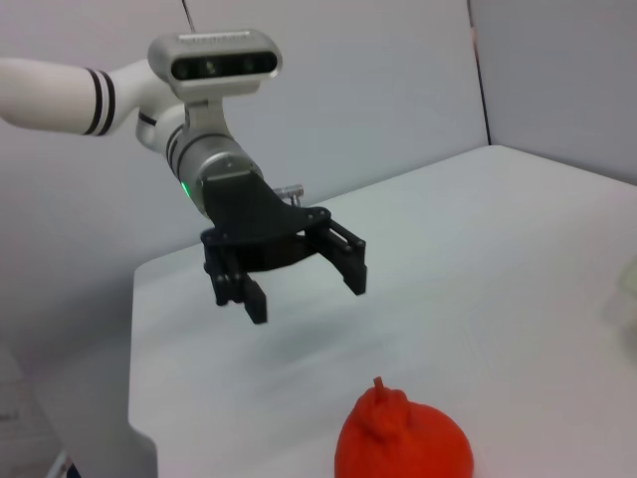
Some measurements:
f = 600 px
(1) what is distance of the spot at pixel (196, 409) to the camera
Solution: 519 millimeters
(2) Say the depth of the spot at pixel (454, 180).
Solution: 865 millimeters
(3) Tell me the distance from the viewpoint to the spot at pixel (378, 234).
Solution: 762 millimeters
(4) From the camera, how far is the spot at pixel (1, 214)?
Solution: 808 millimeters
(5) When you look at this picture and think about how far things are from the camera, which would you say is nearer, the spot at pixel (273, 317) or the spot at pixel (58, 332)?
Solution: The spot at pixel (273, 317)
